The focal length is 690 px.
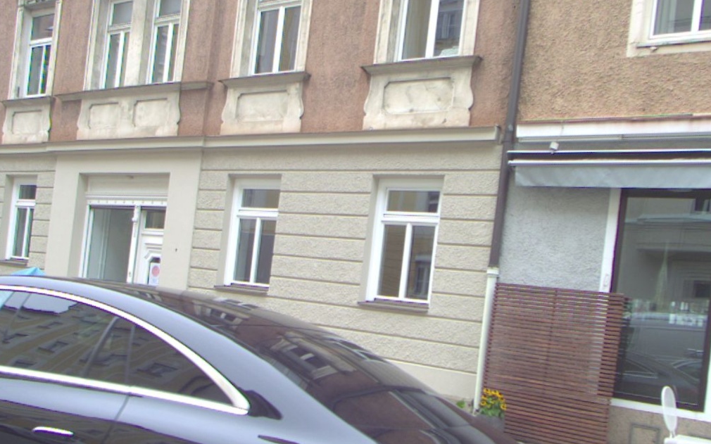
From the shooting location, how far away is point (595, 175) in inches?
331

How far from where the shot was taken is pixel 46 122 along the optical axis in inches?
561

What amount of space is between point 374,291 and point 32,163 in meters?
8.43

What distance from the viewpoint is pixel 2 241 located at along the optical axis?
14673 mm

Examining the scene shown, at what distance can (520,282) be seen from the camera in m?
8.88

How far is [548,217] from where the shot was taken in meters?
8.88

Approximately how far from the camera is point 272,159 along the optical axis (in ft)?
36.7

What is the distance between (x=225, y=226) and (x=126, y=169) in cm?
261

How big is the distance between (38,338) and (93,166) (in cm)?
1063

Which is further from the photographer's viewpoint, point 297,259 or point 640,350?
point 297,259

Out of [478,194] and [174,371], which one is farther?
[478,194]

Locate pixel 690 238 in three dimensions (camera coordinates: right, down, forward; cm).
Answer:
(611, 33, 1313)

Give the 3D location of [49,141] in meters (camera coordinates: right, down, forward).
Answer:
(-6.23, -1.55, 14.09)

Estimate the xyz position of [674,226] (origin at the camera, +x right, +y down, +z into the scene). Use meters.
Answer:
(5.45, 0.11, 12.32)

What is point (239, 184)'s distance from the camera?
11707 mm

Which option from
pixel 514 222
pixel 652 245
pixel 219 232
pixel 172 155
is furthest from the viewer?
pixel 652 245

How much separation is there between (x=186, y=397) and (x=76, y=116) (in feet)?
34.9

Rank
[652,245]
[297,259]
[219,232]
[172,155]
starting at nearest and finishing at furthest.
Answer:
[297,259], [219,232], [172,155], [652,245]

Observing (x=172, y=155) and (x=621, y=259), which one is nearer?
(x=621, y=259)

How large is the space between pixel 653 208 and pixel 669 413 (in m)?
4.20

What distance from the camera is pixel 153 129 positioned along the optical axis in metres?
12.5

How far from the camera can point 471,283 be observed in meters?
9.20

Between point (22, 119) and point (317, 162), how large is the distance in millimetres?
7736
